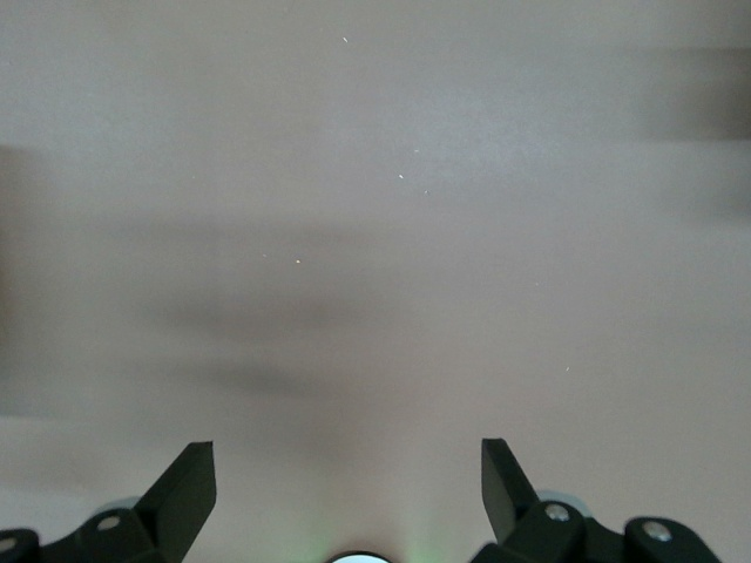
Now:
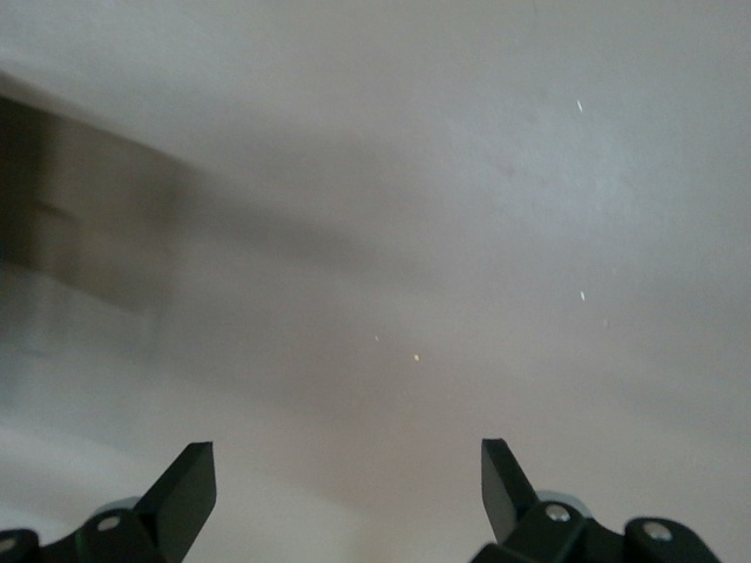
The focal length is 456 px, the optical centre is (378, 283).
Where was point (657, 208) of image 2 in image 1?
[429, 92]
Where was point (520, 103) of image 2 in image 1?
[306, 48]
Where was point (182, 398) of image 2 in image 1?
[139, 349]
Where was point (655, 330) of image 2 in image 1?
[465, 185]
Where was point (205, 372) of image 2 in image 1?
[151, 322]
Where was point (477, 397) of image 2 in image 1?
[355, 279]
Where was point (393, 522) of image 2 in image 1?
[330, 407]
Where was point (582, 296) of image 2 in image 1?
[402, 175]
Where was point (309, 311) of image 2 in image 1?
[210, 248]
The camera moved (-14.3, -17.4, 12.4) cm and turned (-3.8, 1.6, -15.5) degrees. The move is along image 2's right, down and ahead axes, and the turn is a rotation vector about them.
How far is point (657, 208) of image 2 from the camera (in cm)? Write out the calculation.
In image 1: (429, 92)
Lens distortion: small
Without the rotation = (429, 92) rotated by (3.8, -1.6, 15.5) degrees = (472, 76)
Disparity in x = 472 - 657 = -185 px
Pixels from centre = 472 - 378 = 94 px
Depth = (focal length * move right - pixels from centre * move ahead) / disparity = (456 * (-14.3) - 94 * 12.4) / (-185) = (-6520.8 - 1165.6) / (-185) = -7686.4 / (-185) = 41.5 cm
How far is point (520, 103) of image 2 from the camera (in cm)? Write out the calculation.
In image 1: (306, 48)
Lens distortion: small
Without the rotation = (306, 48) rotated by (3.8, -1.6, 15.5) degrees = (362, -5)
Disparity in x = 362 - 520 = -158 px
Pixels from centre = 362 - 378 = -16 px
Depth = (focal length * move right - pixels from centre * move ahead) / disparity = (456 * (-14.3) - (-16) * 12.4) / (-158) = (-6520.8 - (-198.4)) / (-158) = -6322.4 / (-158) = 40.0 cm
